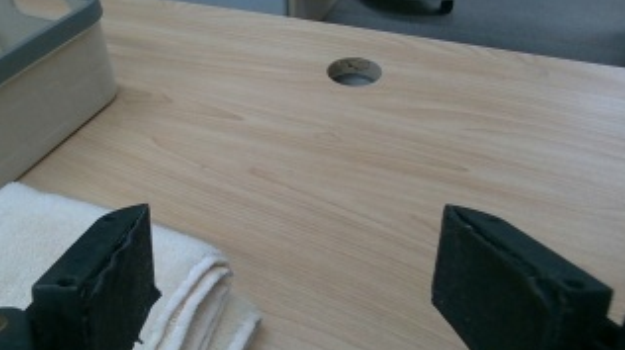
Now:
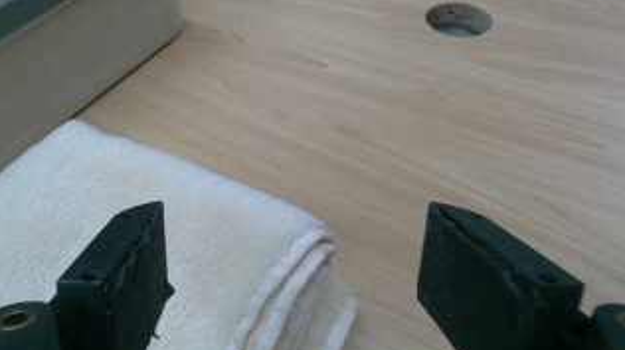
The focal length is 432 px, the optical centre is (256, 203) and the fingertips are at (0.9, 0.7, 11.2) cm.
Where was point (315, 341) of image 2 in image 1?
[218, 348]
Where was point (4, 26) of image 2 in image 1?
out of view
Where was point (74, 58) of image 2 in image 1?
[15, 128]
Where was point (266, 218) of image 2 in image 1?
[170, 250]
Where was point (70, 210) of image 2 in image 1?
[7, 259]
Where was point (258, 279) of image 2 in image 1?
[164, 300]
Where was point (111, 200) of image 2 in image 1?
[44, 247]
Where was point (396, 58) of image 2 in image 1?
[301, 108]
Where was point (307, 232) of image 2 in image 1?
[203, 259]
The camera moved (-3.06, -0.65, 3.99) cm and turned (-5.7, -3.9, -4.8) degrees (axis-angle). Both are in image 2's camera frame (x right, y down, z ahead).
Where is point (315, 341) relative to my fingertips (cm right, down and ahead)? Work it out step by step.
Same point in image 1: (218, 348)
Lens distortion: small
With the camera's turn undone = (218, 348) rotated by (5.7, 3.9, 4.8) degrees = (238, 299)
Shift in x = 238 - 315 = -77 px
Pixels from centre = 238 - 256 = -18 px
Depth = (focal length * move right - pixels from centre * move ahead) / shift = (432 * (-3.06) - (-18) * 3.99) / (-77) = (-1321.92 - (-71.82)) / (-77) = -1250.1 / (-77) = 16.2 cm
Right of the camera = (x - centre x) * depth / focal length = (315 - 256) * 16.2 / 432 = 2.2 cm
Down from the camera = (y - centre y) * depth / focal length = (341 - 203) * 16.2 / 432 = 5.2 cm
From the fingertips = (right, down, depth) - fingertips = (2.2, 5.2, 16.2) - (0.9, 0.7, 11.2) = (1.3, 4.5, 5.0) cm
Between the fingers? no
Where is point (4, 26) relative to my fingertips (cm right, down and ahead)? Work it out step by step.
Same point in image 1: out of view, so can't triangulate
Estimated depth: about 21.8 cm
Right of the camera = (x - centre x) * depth / focal length = (4 - 256) * 21.8 / 432 = -12.7 cm
Down from the camera = (y - centre y) * depth / focal length = (26 - 203) * 21.8 / 432 = -8.9 cm
From the fingertips = (right, down, depth) - fingertips = (-12.7, -8.9, 21.8) - (0.9, 0.7, 11.2) = (-13.6, -9.6, 10.6) cm
Between the fingers? no
